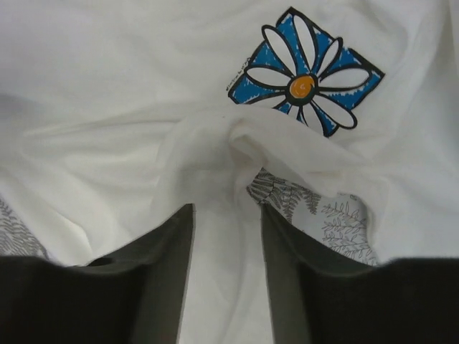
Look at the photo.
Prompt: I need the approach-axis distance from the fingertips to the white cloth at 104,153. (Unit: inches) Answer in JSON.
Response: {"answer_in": 3.5}

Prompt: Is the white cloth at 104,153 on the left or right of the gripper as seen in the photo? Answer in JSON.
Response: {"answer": "left"}

